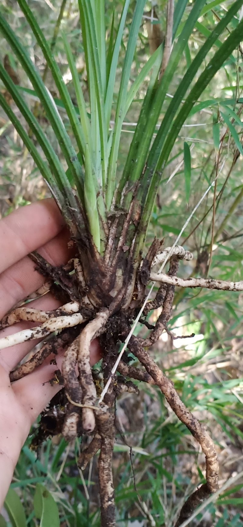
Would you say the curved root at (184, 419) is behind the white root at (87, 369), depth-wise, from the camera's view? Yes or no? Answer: Yes.
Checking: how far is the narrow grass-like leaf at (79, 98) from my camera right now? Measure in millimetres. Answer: 141 millimetres.
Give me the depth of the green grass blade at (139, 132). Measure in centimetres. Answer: 15 centimetres.
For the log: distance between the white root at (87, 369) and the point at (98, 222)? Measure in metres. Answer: 0.06 metres.
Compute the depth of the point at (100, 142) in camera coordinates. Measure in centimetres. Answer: 15 centimetres.
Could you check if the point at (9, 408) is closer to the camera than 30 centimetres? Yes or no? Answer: Yes.
